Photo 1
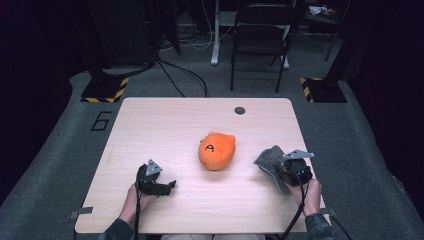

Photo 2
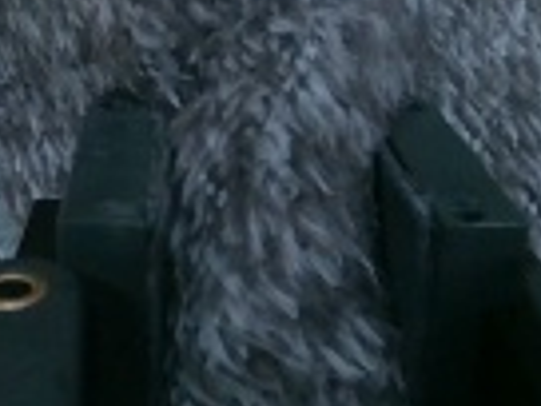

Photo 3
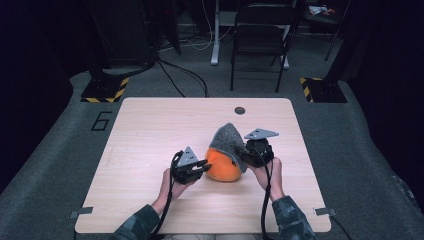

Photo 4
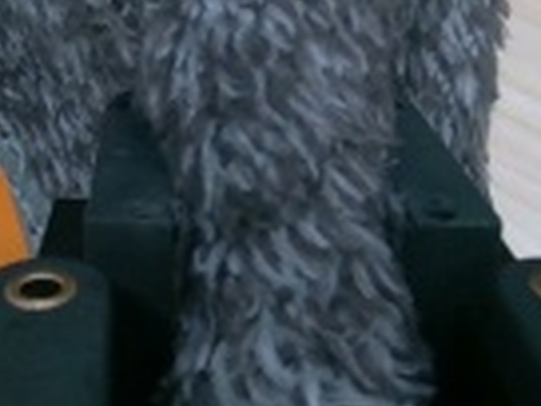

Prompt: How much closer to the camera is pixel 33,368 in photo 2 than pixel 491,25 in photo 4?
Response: 0.060 meters

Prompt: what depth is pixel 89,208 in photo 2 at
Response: 0.076 meters

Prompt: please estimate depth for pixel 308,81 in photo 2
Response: 0.091 meters

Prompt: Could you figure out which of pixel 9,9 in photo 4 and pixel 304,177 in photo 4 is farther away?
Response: pixel 9,9 in photo 4

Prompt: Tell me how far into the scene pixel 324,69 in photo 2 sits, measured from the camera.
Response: 0.092 meters

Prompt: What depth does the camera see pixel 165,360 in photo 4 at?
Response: 0.080 meters

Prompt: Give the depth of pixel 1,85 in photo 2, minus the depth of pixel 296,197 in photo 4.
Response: 0.021 meters

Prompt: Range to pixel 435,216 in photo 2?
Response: 0.079 meters

